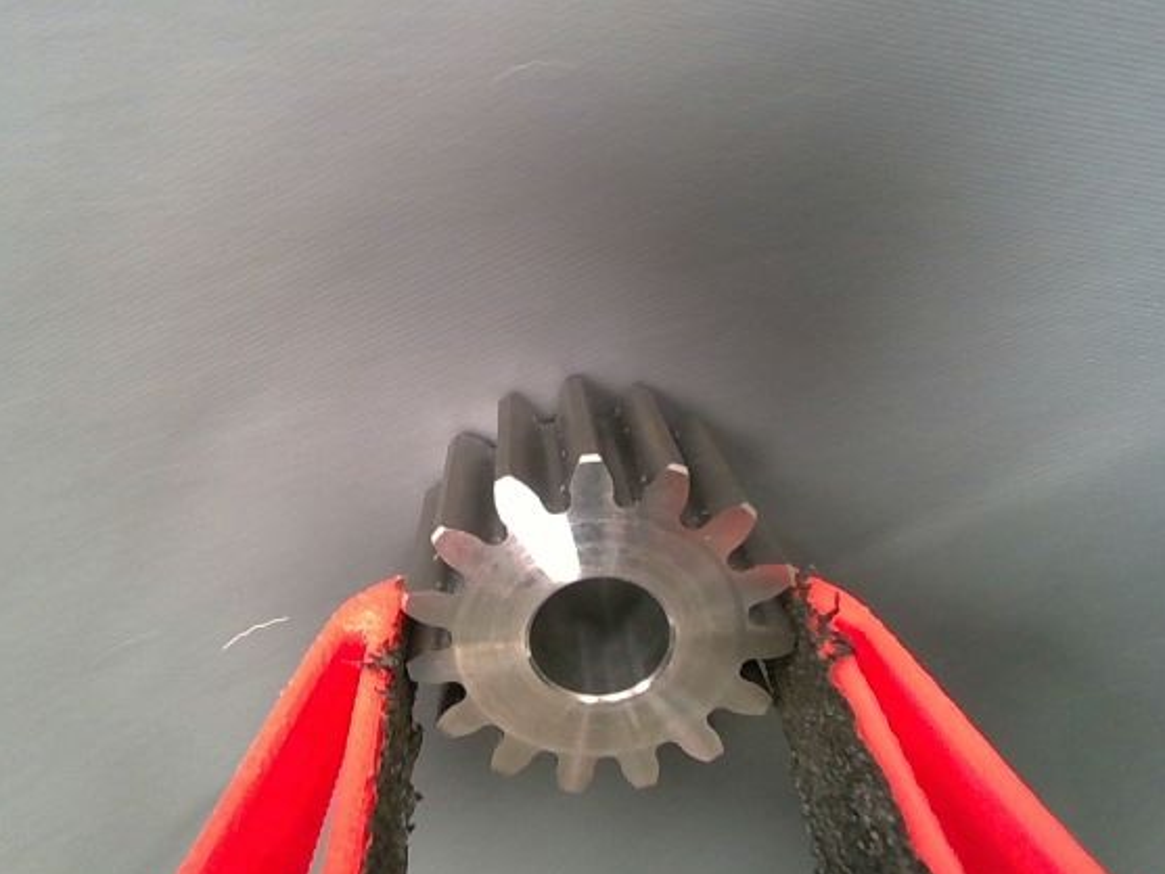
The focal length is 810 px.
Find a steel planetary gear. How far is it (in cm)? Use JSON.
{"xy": [595, 611], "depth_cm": 9.0}
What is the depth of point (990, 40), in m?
0.088
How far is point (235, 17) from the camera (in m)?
0.089
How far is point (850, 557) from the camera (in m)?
0.112
